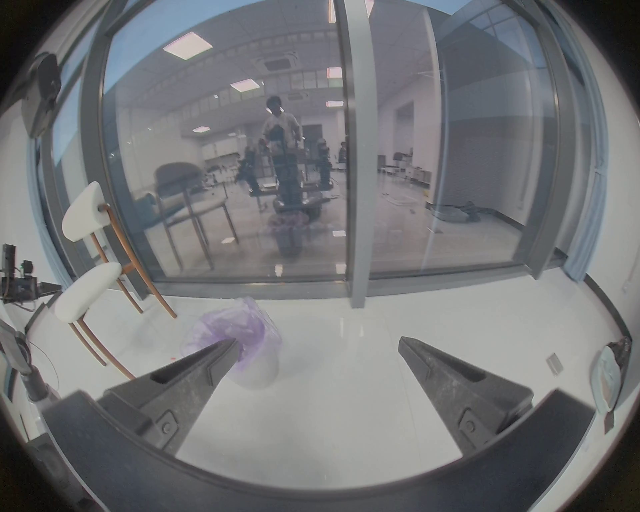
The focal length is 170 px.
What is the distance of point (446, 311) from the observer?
0.656m

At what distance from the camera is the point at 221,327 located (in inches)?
19.46

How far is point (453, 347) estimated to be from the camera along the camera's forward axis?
1.685ft

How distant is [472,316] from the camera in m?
0.603

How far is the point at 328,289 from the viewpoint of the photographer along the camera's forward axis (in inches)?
35.34

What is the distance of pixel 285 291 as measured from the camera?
89.8cm

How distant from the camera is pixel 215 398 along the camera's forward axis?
1.489 ft

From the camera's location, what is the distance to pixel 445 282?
803 millimetres
